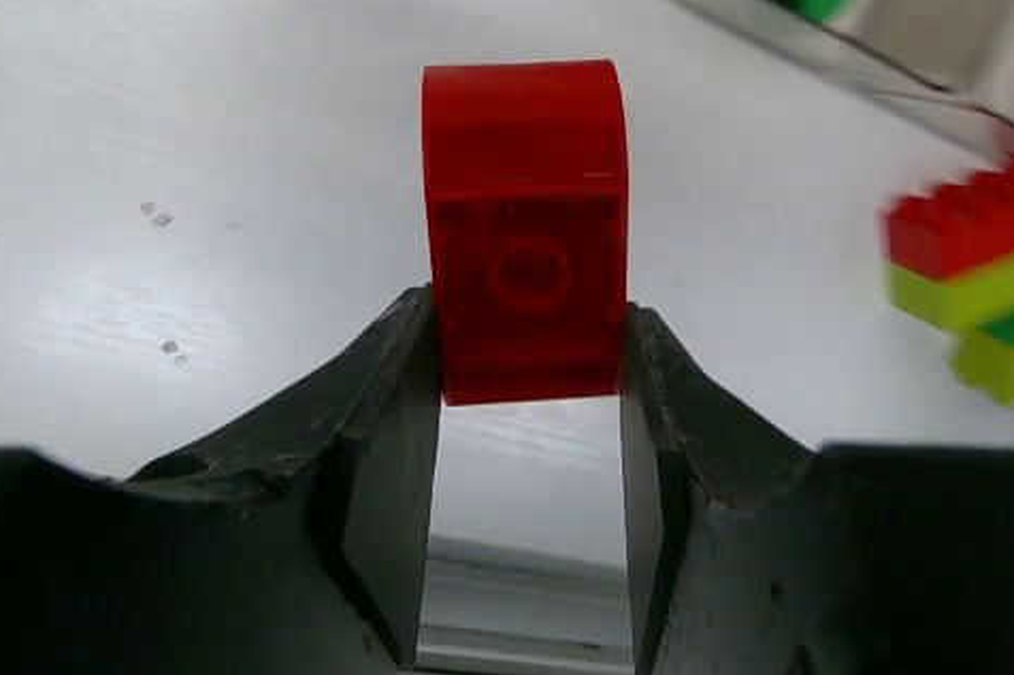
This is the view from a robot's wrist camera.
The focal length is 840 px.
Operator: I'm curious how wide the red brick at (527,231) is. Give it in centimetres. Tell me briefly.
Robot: 3 centimetres
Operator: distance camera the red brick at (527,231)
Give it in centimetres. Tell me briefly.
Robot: I'd say 12 centimetres.
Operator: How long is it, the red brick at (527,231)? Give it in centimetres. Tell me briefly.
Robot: Maybe 5 centimetres.
